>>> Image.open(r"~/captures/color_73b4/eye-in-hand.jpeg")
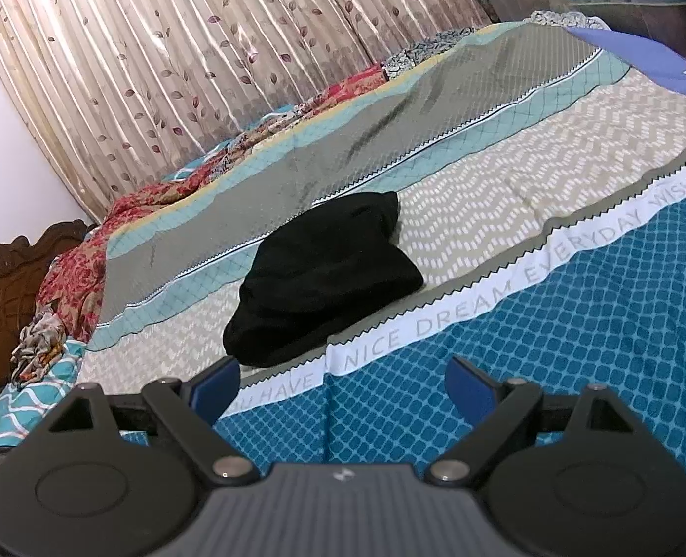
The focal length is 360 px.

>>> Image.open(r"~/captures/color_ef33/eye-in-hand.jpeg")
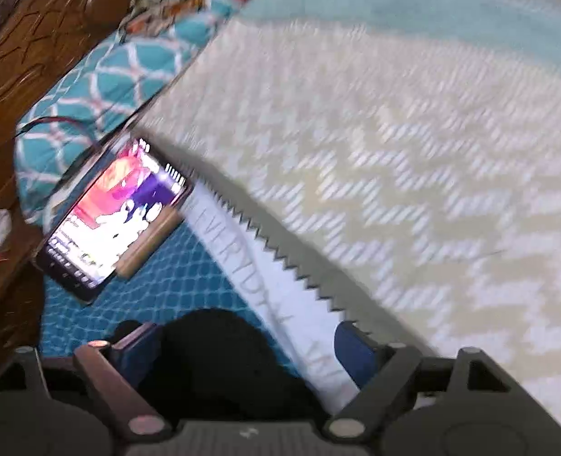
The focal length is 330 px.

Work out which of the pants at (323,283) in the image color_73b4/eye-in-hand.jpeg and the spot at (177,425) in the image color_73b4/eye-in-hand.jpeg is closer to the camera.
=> spot at (177,425) in the image color_73b4/eye-in-hand.jpeg
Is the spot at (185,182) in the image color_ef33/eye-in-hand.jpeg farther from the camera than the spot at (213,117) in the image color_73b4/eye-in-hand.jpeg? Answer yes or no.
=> no
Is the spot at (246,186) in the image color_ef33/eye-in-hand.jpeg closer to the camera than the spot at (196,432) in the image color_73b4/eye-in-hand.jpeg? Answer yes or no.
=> no
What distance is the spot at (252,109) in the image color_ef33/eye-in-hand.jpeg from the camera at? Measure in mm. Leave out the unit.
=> 432
